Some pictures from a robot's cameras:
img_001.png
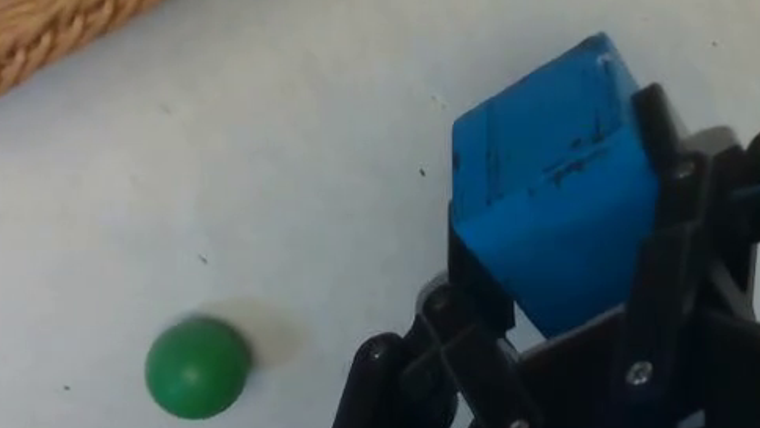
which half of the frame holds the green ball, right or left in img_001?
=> left
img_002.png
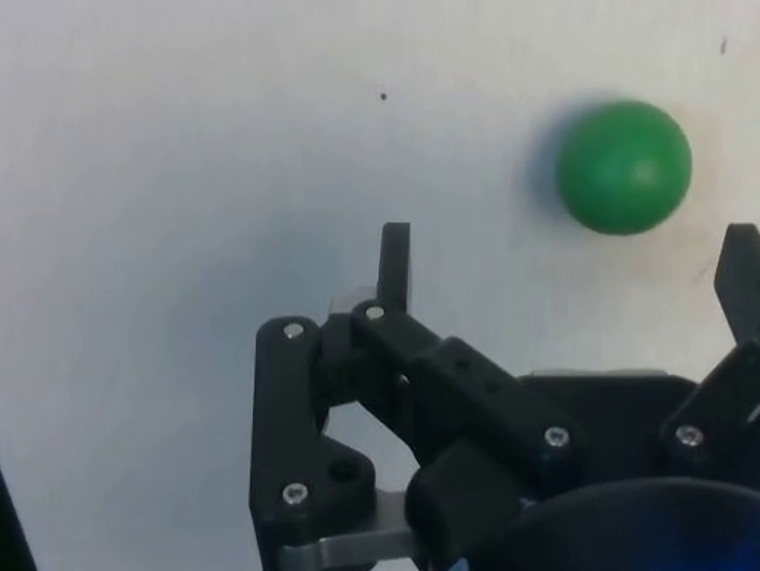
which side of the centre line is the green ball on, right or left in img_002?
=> right
